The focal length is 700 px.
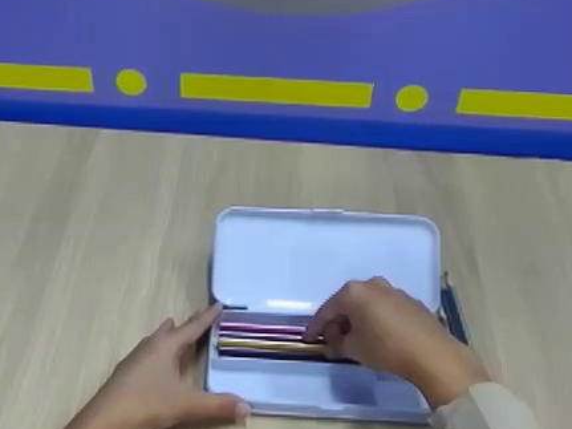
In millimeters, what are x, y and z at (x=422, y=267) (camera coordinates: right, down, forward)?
(121, 47, 653)

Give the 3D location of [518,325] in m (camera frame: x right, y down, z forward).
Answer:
(0.209, 0.100, 0.673)

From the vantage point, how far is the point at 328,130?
823mm

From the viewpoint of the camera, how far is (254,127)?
81.5 cm

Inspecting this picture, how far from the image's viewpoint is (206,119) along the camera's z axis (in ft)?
2.680

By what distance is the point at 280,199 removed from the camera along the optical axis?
0.760 metres

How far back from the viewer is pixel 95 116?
81.2 centimetres

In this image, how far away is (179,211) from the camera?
2.399ft

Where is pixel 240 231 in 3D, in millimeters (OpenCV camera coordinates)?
(-42, 15, 639)

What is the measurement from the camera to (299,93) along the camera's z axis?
79.9 centimetres

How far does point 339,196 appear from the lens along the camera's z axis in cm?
77.1

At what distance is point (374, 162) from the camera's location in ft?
2.658
